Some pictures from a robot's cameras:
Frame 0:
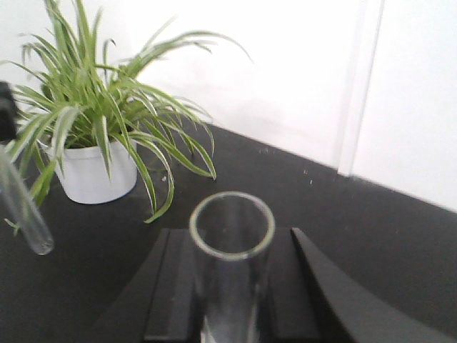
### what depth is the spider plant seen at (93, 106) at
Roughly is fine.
59 cm.

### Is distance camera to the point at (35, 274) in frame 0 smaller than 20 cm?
No.

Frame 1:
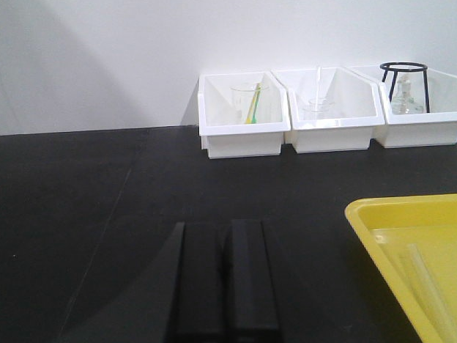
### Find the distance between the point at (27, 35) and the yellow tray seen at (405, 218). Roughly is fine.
76 cm.

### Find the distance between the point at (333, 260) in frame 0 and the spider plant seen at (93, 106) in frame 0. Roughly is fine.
46 cm.

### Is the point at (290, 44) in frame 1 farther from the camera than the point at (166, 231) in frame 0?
Yes.

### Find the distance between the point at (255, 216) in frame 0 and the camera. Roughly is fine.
10 cm.

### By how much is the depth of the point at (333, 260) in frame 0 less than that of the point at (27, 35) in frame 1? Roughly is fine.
17 cm.

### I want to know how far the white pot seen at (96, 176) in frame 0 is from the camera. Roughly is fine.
64 cm.

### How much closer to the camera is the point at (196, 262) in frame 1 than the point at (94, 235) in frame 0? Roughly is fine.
51 cm.

